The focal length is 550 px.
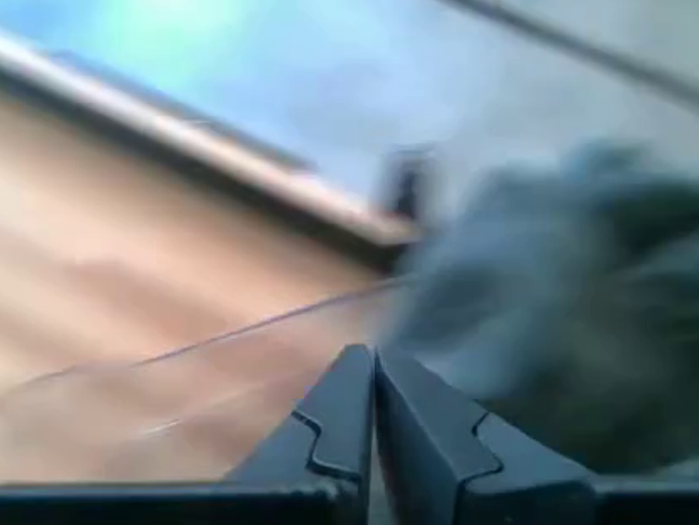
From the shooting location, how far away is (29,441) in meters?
0.287

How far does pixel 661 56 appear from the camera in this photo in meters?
1.506

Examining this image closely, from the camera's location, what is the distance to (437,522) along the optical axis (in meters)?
0.069

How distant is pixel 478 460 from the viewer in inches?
2.48

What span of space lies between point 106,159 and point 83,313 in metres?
0.110

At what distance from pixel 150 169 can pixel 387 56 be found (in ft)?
3.826

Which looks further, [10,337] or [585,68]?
[585,68]

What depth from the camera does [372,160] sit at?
1334mm

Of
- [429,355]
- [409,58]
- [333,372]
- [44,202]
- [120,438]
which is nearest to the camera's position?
[333,372]

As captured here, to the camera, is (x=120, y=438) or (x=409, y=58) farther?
(x=409, y=58)

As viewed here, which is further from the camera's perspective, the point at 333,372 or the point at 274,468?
the point at 333,372

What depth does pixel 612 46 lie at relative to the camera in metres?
1.498

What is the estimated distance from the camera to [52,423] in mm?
292

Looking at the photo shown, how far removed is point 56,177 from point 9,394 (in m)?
0.143

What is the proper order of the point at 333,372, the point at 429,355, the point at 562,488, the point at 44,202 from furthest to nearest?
1. the point at 44,202
2. the point at 429,355
3. the point at 333,372
4. the point at 562,488

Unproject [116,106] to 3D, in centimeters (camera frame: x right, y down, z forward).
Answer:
(-16.3, -10.9, 37.4)

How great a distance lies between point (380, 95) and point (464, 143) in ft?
0.800

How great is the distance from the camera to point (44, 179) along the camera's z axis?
0.350 meters

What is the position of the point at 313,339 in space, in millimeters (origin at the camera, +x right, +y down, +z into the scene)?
(-23, 47, 335)

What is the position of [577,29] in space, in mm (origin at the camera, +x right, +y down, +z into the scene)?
(614, -630, 1502)

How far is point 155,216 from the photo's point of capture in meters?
0.351

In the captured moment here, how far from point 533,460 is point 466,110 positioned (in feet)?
4.708

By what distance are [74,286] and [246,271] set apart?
0.104 m
